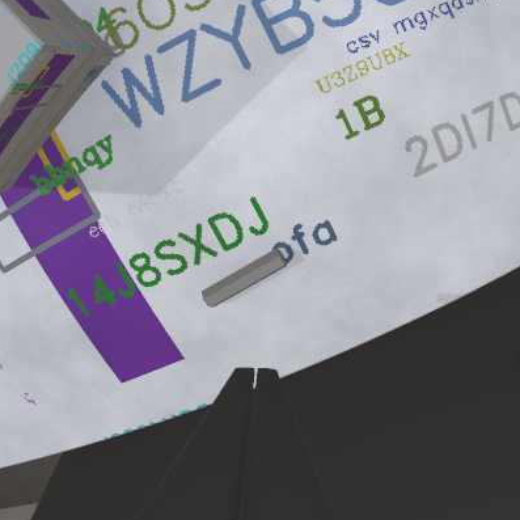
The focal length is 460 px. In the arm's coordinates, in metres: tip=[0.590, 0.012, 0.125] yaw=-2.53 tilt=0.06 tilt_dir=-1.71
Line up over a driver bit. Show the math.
Driver bit: at (244, 278)
Spot straight below the gripper: (260, 280)
Error right in the image: about -0.007 m
Error up in the image: about 0.005 m
Image right, in the arm's axes = (cos(yaw), sin(yaw)) = (cos(-2.53), sin(-2.53)) = (-0.819, -0.574)
Image up, in the arm's axes = (-sin(yaw), cos(yaw)) = (0.574, -0.819)
Move = error right * image right + error up * image up = -0.007 * (-0.819, -0.574) + 0.005 * (0.574, -0.819) = (0.009, 0.000) m
New position = tip + move = (0.590, 0.012) + (0.009, 0.000) = (0.599, 0.012) m
Distance to move = sqrt(0.009^2 + 0.000^2) = 0.009 m
Lined up before moving (within 0.02 m)? 0.009 < 0.02, so yes
